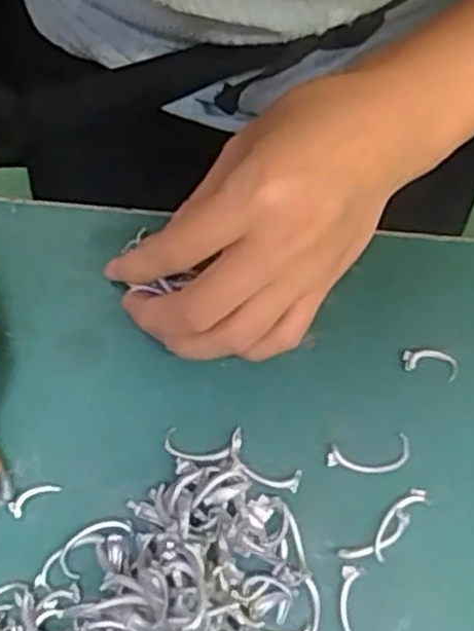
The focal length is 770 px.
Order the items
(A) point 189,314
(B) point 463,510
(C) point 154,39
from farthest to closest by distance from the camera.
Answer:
1. (C) point 154,39
2. (B) point 463,510
3. (A) point 189,314

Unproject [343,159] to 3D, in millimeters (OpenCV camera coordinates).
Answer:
(39, -57, 278)

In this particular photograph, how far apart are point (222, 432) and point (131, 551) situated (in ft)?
0.186

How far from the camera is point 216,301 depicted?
0.276 m

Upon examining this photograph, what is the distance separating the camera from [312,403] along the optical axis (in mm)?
311

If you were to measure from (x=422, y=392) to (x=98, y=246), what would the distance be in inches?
5.71

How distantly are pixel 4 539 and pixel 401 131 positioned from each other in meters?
0.220

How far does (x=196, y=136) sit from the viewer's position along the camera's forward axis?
1.503ft

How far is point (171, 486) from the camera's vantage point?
30.0cm

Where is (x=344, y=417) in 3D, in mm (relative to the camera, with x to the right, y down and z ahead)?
(43, 40, 311)

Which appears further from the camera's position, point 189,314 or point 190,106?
point 190,106

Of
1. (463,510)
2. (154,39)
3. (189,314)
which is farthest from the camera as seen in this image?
(154,39)

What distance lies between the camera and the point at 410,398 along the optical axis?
0.313 meters

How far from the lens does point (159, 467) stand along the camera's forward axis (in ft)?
0.999

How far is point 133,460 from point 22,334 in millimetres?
68

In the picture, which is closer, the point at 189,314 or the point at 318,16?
the point at 189,314

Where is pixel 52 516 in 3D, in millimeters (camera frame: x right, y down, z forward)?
(-71, 77, 302)

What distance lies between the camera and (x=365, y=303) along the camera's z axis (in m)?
0.315

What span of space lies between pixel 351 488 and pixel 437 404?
0.159 feet

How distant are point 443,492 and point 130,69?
267 mm

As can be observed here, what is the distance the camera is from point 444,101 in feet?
0.986

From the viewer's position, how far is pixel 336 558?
0.303 meters
